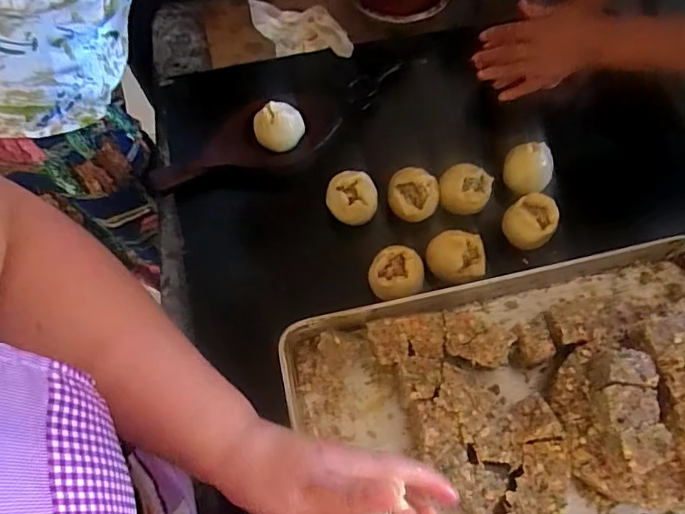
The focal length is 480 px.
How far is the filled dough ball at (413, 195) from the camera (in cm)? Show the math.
Edge pixels: (413, 166), (413, 223)
Actual size: about 8.2 cm
Size in pixels = 223 - 166 = 57 px
Distance from the camera = focal length * actual size / size in pixels = 480 * 8.2 / 57 = 69.1 cm
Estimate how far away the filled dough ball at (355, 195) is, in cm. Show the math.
Edge pixels: (352, 170), (352, 226)
Actual size: about 8.2 cm
Size in pixels = 226 - 170 = 56 px
Distance from the camera = focal length * actual size / size in pixels = 480 * 8.2 / 56 = 70.3 cm
